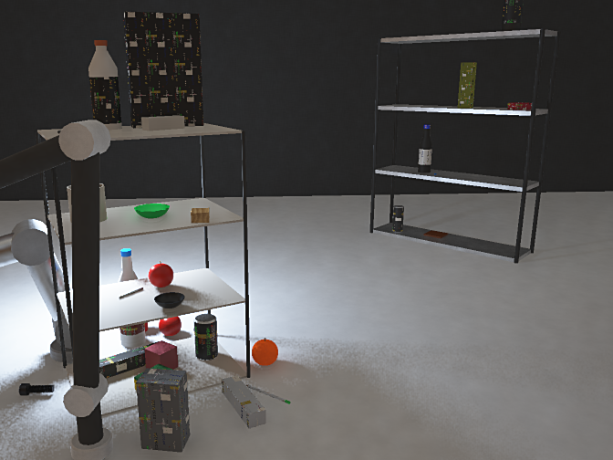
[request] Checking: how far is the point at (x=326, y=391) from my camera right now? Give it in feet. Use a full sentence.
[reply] The camera sees the point at (x=326, y=391) at a depth of 4.8 feet.
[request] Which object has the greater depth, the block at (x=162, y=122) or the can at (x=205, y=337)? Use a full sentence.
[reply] In this photo, of the block at (x=162, y=122) and the can at (x=205, y=337), the more distant one is the can.
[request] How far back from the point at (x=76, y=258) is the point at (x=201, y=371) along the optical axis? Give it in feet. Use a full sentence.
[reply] Relative to the point at (x=76, y=258), the point at (x=201, y=371) is further back by 1.6 feet.
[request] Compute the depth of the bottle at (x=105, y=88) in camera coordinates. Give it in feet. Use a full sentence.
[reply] The range from the camera to the bottle at (x=105, y=88) is 4.4 feet.
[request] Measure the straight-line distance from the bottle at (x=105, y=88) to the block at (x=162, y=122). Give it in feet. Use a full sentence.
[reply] Between the bottle at (x=105, y=88) and the block at (x=162, y=122), the distance is 0.5 feet.
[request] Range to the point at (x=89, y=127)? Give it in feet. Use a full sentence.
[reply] Seen from the camera, the point at (x=89, y=127) lies at a depth of 3.3 feet.
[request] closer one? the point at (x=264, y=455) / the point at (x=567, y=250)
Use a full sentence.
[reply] In the depth comparison of the point at (x=264, y=455) and the point at (x=567, y=250), the closer one is the point at (x=264, y=455).
